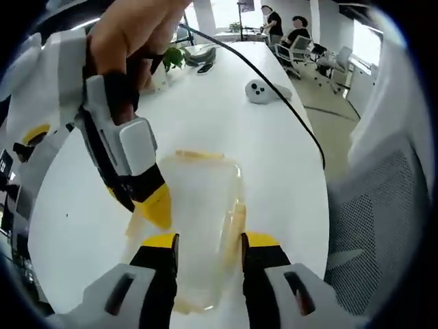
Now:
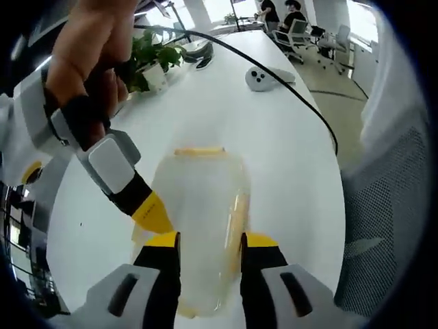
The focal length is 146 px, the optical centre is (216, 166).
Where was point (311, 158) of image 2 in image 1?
[302, 171]
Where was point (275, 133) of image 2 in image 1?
[270, 145]
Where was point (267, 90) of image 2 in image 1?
[264, 103]
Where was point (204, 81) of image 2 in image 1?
[205, 87]
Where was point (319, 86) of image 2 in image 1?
[313, 103]
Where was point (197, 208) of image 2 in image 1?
[193, 209]
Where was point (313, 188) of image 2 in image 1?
[302, 197]
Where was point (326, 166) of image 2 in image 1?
[314, 179]
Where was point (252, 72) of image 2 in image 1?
[253, 85]
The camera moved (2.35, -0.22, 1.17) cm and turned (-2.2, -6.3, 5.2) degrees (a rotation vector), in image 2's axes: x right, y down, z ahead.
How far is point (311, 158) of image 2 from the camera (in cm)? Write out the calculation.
In image 1: (302, 171)
Lens distortion: too large to triangulate
Depth by eye: about 19.6 cm
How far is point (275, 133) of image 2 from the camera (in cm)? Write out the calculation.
In image 1: (270, 145)
Lens distortion: too large to triangulate
Depth by eye: about 24.1 cm
